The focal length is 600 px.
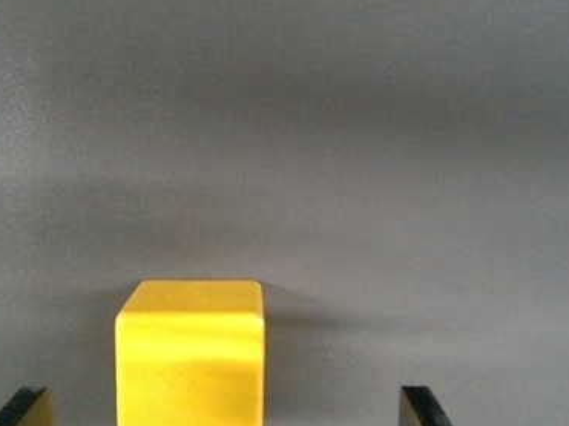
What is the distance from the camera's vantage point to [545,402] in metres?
0.264

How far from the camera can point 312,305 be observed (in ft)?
0.823

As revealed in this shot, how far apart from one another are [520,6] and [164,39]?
144mm

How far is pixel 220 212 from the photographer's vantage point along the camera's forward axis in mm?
243

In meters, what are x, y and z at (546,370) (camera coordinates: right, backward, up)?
(0.112, -0.262, -0.068)

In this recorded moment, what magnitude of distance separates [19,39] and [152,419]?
0.154 m

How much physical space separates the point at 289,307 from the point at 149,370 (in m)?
0.074

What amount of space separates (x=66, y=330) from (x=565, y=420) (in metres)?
0.218

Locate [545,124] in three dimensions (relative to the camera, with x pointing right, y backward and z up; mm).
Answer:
(107, -249, 37)

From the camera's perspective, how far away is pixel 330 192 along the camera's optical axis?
9.67 inches

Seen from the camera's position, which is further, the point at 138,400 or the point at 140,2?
the point at 140,2

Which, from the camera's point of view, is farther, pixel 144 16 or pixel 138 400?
pixel 144 16

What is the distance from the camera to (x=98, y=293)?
0.243 m

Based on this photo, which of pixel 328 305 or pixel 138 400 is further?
pixel 328 305

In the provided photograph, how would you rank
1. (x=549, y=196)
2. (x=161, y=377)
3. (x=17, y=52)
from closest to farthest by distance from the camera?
1. (x=161, y=377)
2. (x=17, y=52)
3. (x=549, y=196)

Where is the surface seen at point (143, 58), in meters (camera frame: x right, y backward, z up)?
(-0.057, -0.233, 0.062)

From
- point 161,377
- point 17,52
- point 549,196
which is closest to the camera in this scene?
point 161,377

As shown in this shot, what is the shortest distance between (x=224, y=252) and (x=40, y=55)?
108mm

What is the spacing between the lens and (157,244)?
0.243 meters

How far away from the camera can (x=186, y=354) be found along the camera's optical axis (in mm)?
194

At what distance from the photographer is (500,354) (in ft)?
0.852

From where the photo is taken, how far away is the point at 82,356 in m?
0.246

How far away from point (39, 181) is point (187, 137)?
6.3cm
